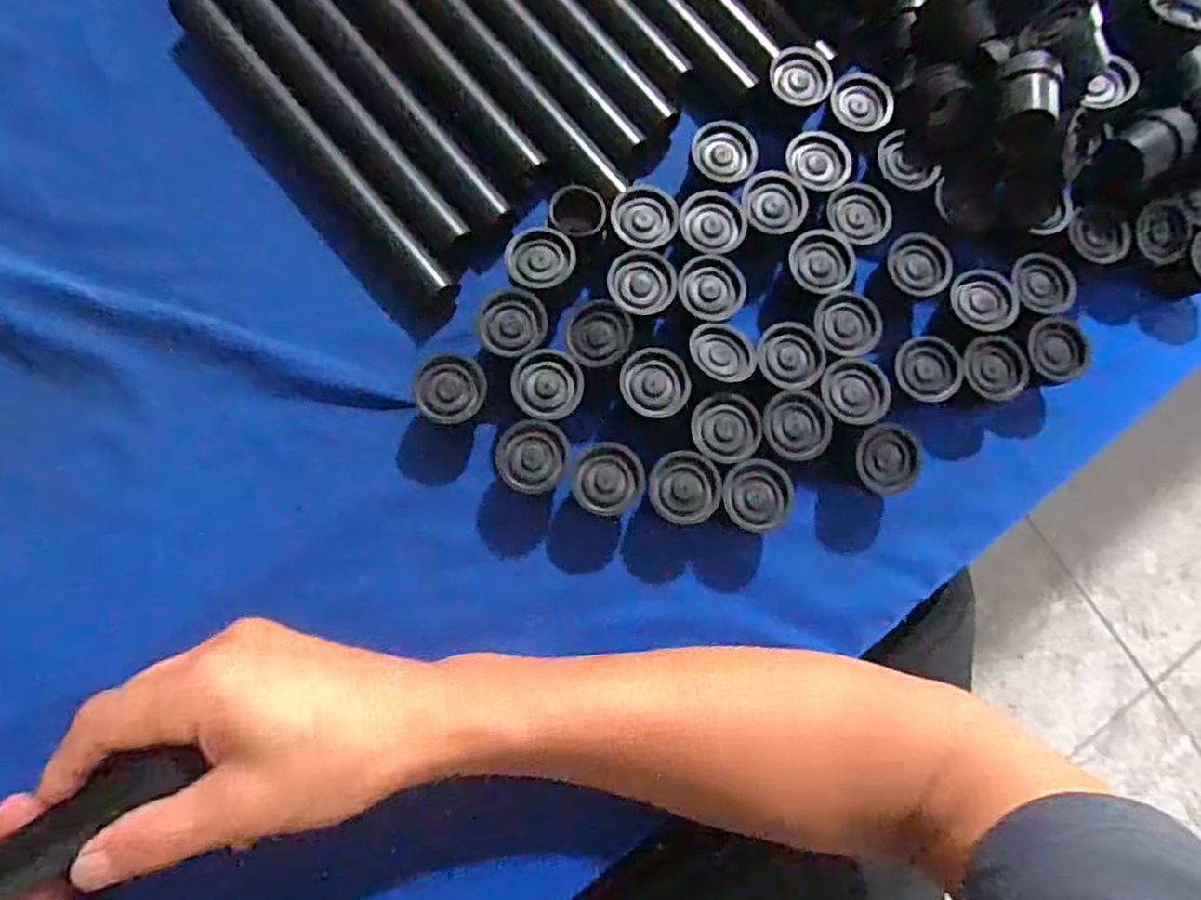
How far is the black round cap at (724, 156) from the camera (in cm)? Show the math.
Opposite edges: (690, 152), (758, 152)
True size ≈ 3.7 cm
Size in the image = 758 − 690 = 68 px
Focal length ≈ 690 px
Distance = focal length × true size / size in the image = 690 × 3.7 / 68 = 37.5 cm
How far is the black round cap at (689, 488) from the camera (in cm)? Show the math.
Opposite edges: (684, 450), (684, 525)
True size ≈ 3.8 cm
Size in the image = 525 − 450 = 75 px
Distance = focal length × true size / size in the image = 690 × 3.8 / 75 = 35.0 cm
